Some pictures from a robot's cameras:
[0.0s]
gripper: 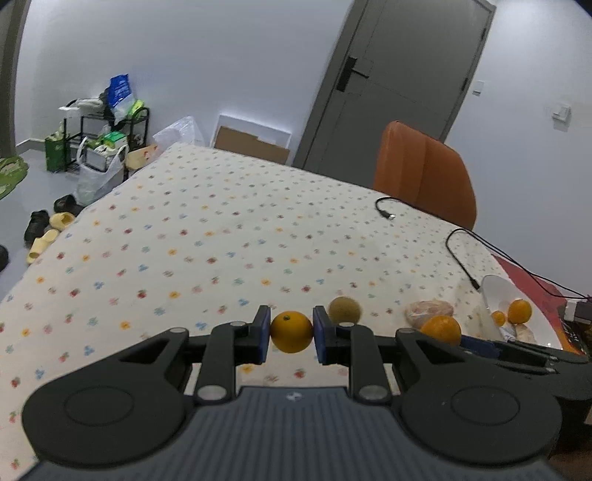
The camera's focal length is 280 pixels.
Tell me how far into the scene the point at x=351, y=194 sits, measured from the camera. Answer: Roughly 487 mm
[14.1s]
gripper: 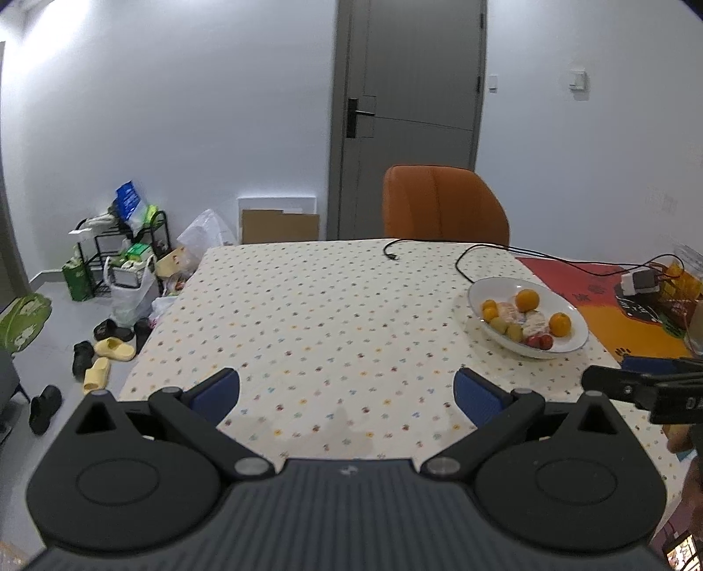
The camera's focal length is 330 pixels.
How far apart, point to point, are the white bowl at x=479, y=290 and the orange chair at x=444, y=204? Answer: Roughly 499 mm
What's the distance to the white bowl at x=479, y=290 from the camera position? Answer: Roughly 505 mm
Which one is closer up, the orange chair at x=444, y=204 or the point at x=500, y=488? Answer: The point at x=500, y=488
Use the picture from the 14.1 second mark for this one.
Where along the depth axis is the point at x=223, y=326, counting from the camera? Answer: Roughly 440 mm
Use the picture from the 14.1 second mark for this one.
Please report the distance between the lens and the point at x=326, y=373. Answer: Roughly 378 mm
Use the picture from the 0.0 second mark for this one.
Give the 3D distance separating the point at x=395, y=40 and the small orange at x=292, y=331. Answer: Roughly 1785 mm
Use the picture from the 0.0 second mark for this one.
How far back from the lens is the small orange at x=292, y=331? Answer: Roughly 129 mm
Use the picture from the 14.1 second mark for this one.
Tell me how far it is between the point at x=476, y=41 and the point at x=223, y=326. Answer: Roughly 2079 mm
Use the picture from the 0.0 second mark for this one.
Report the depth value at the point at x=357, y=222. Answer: Roughly 400 mm
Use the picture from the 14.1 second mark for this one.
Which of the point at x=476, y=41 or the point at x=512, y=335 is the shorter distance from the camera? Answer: The point at x=512, y=335
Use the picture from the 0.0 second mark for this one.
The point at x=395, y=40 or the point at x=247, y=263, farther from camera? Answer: The point at x=395, y=40
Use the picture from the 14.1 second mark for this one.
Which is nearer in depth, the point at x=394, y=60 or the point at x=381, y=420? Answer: The point at x=381, y=420
